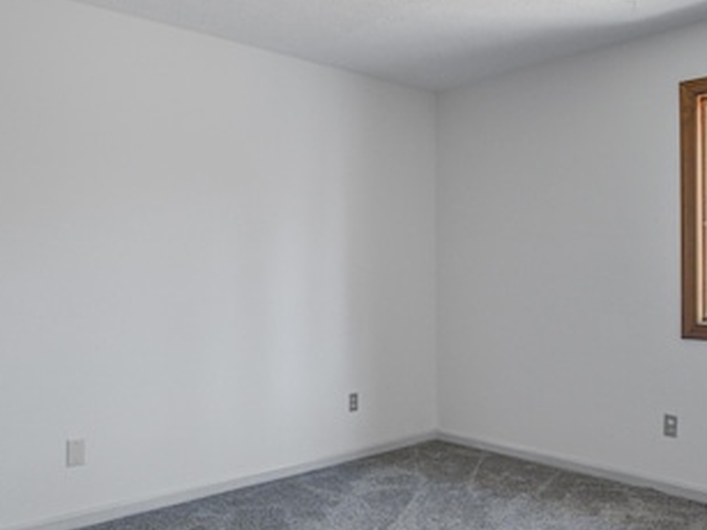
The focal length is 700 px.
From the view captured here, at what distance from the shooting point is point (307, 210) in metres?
4.34

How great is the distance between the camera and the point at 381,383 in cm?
468

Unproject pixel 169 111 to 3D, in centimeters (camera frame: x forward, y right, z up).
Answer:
(377, -94, 80)

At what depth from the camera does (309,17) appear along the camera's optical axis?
11.8ft

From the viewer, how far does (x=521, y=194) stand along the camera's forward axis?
14.4 feet

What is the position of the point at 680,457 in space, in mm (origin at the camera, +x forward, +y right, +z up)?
(3531, 1749, -1027)

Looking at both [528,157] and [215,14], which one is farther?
[528,157]

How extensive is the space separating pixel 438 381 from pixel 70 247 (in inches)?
104

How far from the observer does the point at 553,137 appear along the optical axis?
4.19 m

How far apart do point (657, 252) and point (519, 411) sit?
4.58 ft

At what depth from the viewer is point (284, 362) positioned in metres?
4.20

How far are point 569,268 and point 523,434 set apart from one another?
1.13m

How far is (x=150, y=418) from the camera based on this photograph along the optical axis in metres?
3.67

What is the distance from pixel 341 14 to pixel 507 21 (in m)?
0.86

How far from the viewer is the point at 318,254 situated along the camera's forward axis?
4392 millimetres

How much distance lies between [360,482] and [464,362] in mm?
1240

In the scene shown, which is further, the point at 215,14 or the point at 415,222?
the point at 415,222

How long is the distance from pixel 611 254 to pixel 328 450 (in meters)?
2.10

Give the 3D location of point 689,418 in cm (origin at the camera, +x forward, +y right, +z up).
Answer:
(349, 178, -81)

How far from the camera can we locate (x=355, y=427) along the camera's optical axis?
14.9 feet

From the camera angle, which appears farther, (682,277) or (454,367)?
(454,367)
